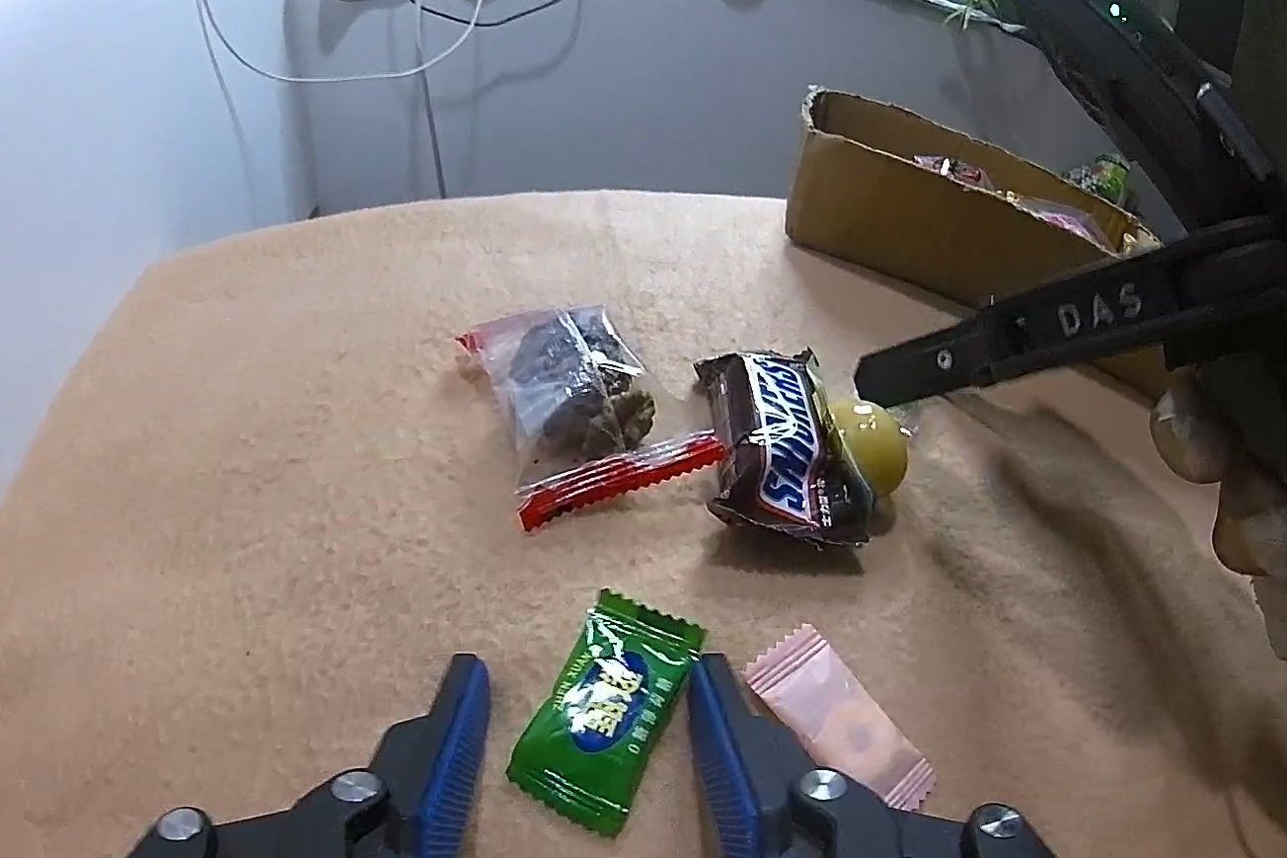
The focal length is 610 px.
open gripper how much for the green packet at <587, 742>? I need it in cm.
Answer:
approx. 2.3 cm
